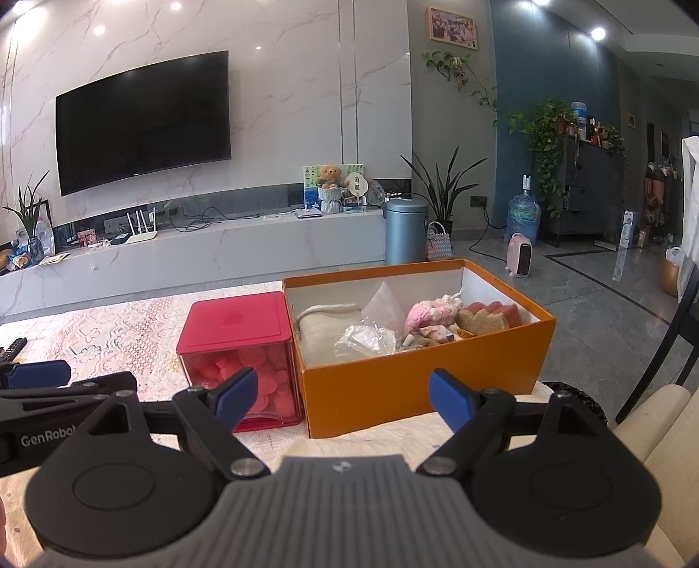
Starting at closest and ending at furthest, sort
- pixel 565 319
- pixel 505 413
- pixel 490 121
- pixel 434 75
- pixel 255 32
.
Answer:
pixel 505 413, pixel 565 319, pixel 255 32, pixel 434 75, pixel 490 121

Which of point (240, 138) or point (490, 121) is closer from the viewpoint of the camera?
point (240, 138)

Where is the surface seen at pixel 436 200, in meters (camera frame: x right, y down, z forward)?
(0.602, -0.612, 2.044)

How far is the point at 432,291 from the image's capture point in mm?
508

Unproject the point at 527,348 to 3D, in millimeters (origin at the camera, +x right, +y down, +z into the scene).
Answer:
(204, 61, 323)

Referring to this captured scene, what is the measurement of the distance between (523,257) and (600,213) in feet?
5.393

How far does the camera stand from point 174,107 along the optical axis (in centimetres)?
147.6

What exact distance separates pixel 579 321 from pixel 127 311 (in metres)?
1.743

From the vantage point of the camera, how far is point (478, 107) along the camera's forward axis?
202.2 cm

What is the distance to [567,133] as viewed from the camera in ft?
6.531

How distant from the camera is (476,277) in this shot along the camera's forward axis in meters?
0.480

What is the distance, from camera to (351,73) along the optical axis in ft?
5.729

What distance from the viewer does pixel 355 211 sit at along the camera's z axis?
1.933 m

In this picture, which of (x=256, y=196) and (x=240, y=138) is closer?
(x=240, y=138)

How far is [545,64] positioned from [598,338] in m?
2.483

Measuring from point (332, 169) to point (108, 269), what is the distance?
4.980 ft

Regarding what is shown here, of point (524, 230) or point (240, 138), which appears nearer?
point (240, 138)

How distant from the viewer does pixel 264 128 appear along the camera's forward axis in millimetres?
1763

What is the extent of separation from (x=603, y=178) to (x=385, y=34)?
2.326m

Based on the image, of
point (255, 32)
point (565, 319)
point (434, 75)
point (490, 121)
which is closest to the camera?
point (565, 319)

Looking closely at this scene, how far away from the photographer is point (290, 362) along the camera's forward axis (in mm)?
318

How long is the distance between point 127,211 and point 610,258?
3725 millimetres

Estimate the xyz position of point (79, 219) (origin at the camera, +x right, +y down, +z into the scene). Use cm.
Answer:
(-178.0, -49.7, 161.3)
